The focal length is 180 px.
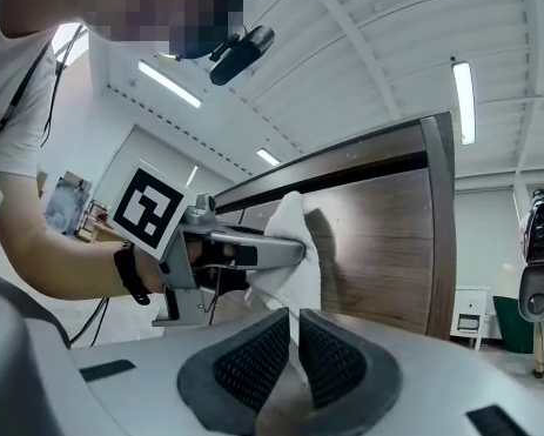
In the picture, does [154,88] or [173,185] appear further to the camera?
[154,88]

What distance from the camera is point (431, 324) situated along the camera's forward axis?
3.75 inches

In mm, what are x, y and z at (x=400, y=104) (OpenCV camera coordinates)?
(1715, -1602, 1822)

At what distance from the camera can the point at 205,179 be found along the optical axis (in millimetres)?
4614

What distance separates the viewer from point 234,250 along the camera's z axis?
0.17 metres

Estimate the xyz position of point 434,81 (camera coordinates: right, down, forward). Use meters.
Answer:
(1.924, -1.718, 1.317)

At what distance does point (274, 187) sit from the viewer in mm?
369

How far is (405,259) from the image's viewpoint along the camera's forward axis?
13.6cm

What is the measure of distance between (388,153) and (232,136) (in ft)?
13.26

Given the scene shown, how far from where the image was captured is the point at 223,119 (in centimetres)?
324.3

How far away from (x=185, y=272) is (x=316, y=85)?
2.78 metres

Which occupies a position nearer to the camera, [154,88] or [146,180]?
[146,180]

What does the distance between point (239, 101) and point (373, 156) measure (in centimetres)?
323.6

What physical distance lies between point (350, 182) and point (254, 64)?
2761 millimetres

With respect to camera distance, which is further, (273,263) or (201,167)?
(201,167)

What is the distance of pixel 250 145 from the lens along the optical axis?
3.80 metres

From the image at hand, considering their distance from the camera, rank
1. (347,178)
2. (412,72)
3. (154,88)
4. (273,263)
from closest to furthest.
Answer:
(273,263)
(347,178)
(412,72)
(154,88)

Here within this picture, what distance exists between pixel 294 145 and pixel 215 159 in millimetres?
2251

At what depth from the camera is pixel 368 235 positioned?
0.18 m

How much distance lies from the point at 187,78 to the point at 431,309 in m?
3.70

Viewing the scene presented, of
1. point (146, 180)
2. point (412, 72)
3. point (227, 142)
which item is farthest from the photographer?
point (227, 142)

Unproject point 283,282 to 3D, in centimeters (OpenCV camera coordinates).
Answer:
(1.2, 7.3, 19.2)

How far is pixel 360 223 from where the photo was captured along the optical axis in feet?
0.63
